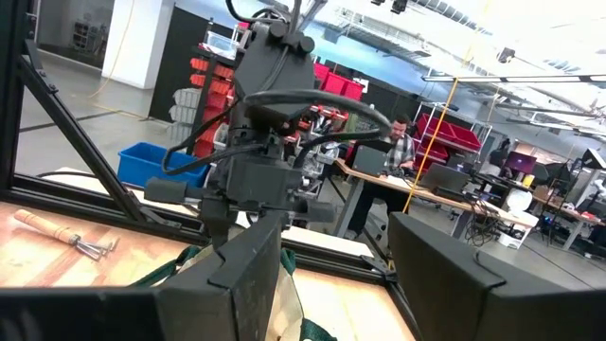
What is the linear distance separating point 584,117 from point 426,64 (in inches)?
101.66

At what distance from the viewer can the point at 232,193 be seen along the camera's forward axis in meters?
0.249

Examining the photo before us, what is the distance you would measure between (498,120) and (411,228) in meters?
5.971

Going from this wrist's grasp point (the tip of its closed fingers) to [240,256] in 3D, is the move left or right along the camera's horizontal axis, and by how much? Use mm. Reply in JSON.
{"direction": "left", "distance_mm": 25}

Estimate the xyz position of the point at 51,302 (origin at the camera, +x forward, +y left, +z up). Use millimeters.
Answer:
(35, 29, -15)

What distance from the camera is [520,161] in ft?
15.441

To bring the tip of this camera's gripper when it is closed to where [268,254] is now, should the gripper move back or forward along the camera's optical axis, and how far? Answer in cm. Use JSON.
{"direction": "back", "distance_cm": 2.7}

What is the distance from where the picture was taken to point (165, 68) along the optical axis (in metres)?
4.134

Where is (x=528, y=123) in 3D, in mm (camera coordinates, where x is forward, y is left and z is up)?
(4911, -3634, 781)

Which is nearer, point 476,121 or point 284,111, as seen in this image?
point 284,111

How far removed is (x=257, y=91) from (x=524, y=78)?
5.379 m

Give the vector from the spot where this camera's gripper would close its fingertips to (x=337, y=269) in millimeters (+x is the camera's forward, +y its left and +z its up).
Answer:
(506, -56, -178)

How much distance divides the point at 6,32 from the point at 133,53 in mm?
5167

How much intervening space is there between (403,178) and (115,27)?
4.862m

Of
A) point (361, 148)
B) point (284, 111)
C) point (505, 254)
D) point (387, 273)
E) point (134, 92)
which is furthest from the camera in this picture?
point (134, 92)

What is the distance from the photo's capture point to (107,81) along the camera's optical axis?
15.695 ft

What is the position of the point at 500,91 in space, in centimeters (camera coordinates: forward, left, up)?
(496.5, -320.5, 131.5)

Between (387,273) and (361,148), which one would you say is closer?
(387,273)

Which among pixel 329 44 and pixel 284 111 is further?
pixel 329 44

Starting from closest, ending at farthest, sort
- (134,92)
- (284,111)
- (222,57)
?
(284,111), (222,57), (134,92)

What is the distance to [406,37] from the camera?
474.2 cm

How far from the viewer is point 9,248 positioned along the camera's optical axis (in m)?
0.406

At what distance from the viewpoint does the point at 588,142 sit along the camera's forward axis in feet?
15.975

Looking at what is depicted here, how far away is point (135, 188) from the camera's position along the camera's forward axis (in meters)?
0.691

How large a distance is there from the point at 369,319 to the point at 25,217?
1.842ft

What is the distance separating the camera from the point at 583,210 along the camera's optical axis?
442.1 centimetres

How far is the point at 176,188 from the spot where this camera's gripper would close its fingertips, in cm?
20.4
